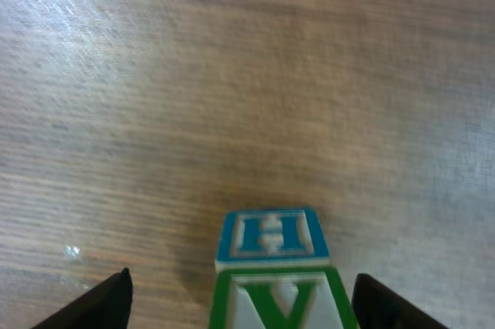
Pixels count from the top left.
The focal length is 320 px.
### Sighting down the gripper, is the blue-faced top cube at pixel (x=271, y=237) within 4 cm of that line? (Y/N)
Y

